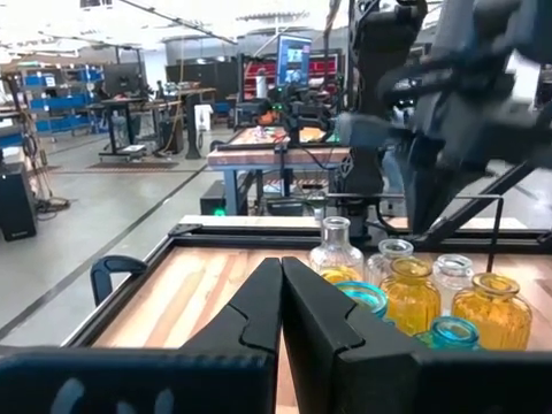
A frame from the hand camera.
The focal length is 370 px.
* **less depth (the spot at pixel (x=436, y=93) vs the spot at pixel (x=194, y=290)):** The spot at pixel (x=436, y=93)
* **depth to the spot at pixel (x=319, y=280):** 0.089 meters
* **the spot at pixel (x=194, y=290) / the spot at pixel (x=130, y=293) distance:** 0.105 meters
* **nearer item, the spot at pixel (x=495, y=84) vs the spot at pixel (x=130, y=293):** The spot at pixel (x=495, y=84)
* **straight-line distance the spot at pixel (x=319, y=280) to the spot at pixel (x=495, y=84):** 0.277 meters
